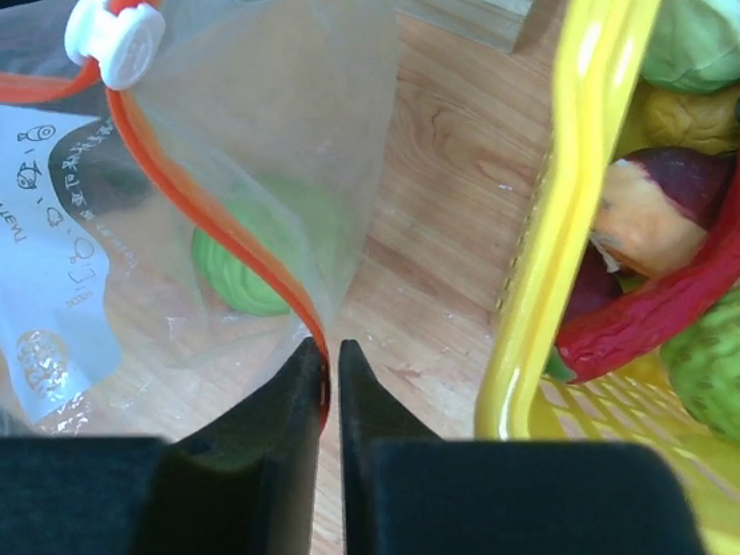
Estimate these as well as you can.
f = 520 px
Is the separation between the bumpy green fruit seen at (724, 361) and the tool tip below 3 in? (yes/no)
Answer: no
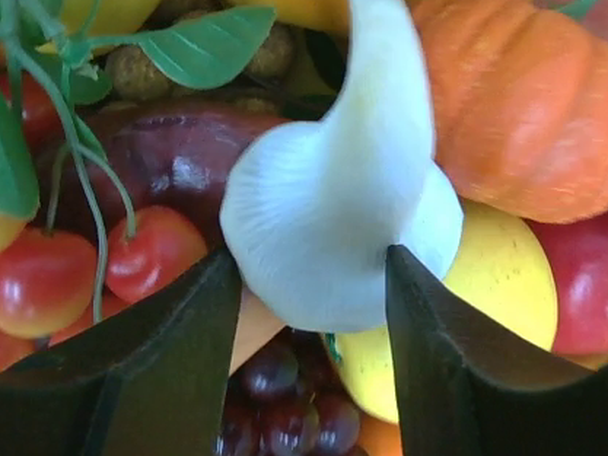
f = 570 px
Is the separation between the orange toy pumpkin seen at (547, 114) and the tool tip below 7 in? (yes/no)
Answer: yes
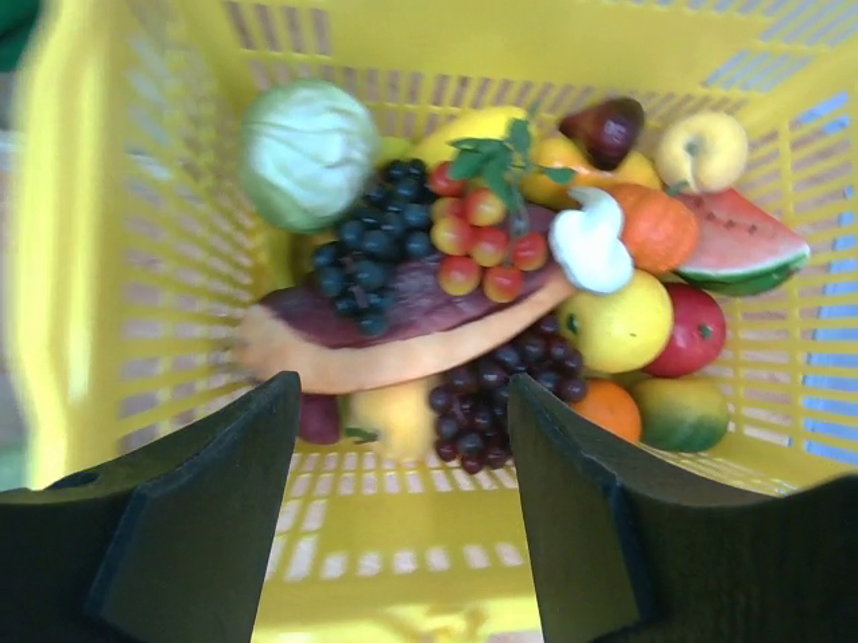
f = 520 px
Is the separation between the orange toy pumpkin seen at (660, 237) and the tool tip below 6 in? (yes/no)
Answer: no
